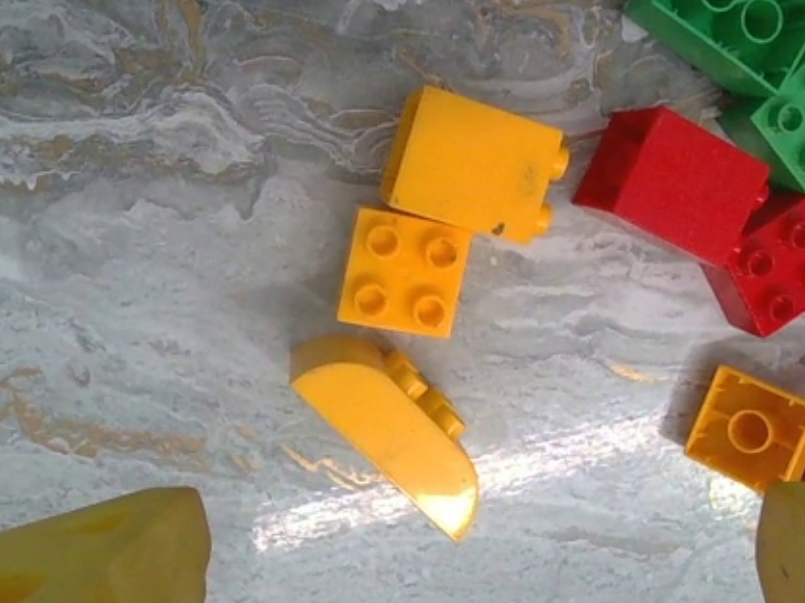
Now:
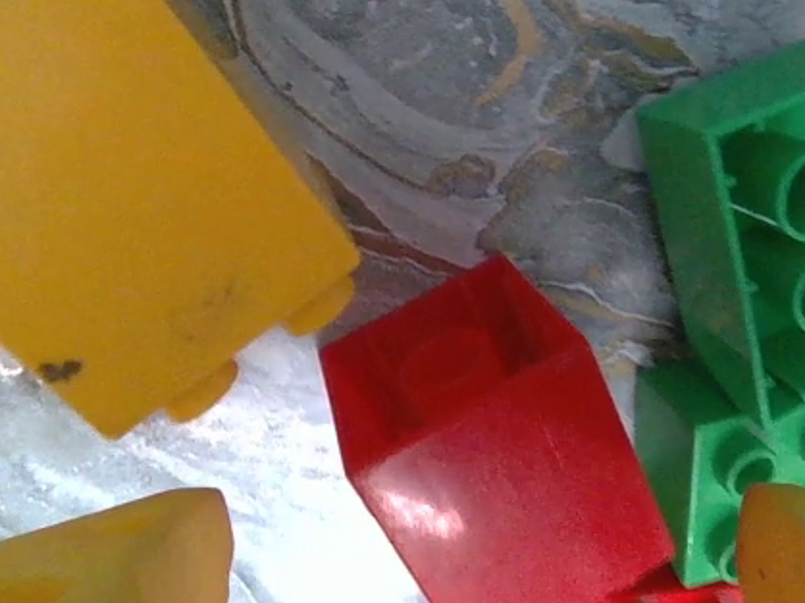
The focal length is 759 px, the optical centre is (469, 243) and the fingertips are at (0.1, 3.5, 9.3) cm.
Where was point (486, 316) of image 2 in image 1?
[624, 135]
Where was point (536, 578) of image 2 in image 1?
[714, 213]
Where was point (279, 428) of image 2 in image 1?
[579, 247]
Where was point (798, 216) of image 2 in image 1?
[720, 1]
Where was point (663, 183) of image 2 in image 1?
[659, 32]
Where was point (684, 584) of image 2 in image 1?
out of view
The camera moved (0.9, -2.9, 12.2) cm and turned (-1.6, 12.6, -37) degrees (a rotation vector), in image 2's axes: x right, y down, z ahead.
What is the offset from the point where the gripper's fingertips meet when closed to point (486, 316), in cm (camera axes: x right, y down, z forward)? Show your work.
Match in image 1: (624, 135)
Lens distortion: small
Without the rotation = (624, 135) rotated by (1.6, -12.6, 37) degrees = (505, 179)
Parallax in y = 179 - 316 = -137 px
Pixels from centre = 179 - 243 = -64 px
Depth = (focal length · move down - pixels from centre · move ahead) / parallax = (759 · (-2.9) - (-64) · 12.2) / (-137) = (-2201.1 - (-780.8)) / (-137) = -1420.3 / (-137) = 10.4 cm
Right of the camera = (x - centre x) · depth / focal length = (486 - 469) · 10.4 / 759 = 0.2 cm
Down from the camera = (y - centre y) · depth / focal length = (316 - 243) · 10.4 / 759 = 1.0 cm
Offset = (right, down, depth) - fingertips = (0.2, 1.0, 10.4) - (0.1, 3.5, 9.3) = (0.1, -2.5, 1.1) cm
Between the fingers? no
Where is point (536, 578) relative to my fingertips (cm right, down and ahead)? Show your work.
Match in image 1: (714, 213)
Lens distortion: small
Without the rotation = (714, 213) rotated by (1.6, -12.6, 37) degrees = (527, 291)
Parallax in y = 291 - 578 = -287 px
Pixels from centre = 291 - 243 = 48 px
Depth = (focal length · move down - pixels from centre · move ahead) / parallax = (759 · (-2.9) - 48 · 12.2) / (-287) = (-2201.1 - 585.6) / (-287) = -2786.7 / (-287) = 9.7 cm
Right of the camera = (x - centre x) · depth / focal length = (536 - 469) · 9.7 / 759 = 0.9 cm
Down from the camera = (y - centre y) · depth / focal length = (578 - 243) · 9.7 / 759 = 4.3 cm
Offset = (right, down, depth) - fingertips = (0.9, 4.3, 9.7) - (0.1, 3.5, 9.3) = (0.8, 0.8, 0.4) cm
Between the fingers? yes
